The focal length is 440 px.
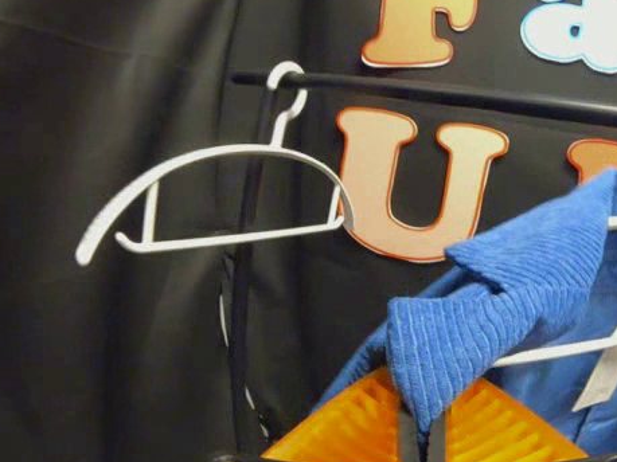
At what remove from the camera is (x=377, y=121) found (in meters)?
0.756

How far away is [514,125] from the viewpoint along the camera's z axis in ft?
2.147

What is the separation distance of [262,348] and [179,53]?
0.756 meters

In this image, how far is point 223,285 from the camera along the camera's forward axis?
0.989m

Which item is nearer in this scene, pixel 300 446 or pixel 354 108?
pixel 300 446

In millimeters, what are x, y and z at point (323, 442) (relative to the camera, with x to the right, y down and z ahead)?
(-1, 60, 96)

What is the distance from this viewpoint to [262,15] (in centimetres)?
82.1

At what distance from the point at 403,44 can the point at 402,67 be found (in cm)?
5.2

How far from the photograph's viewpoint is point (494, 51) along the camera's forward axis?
25.50 inches

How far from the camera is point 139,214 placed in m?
0.754

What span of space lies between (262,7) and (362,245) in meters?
0.612

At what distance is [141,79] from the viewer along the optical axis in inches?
26.26

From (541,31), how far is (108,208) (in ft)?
2.468

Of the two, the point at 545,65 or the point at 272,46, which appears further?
the point at 272,46

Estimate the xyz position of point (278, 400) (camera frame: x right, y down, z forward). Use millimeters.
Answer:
(-105, 508, 1058)

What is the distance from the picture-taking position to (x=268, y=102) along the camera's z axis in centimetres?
40.2

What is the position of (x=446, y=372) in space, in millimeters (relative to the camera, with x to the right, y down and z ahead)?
(37, 48, 115)

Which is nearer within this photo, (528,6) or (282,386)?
(528,6)

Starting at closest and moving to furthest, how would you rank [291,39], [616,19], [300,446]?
[300,446], [616,19], [291,39]

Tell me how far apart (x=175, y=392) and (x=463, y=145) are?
855 mm

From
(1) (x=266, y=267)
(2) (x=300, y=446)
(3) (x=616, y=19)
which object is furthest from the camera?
(1) (x=266, y=267)

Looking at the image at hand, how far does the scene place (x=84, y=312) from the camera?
65.1 centimetres

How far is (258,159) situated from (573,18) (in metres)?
0.653
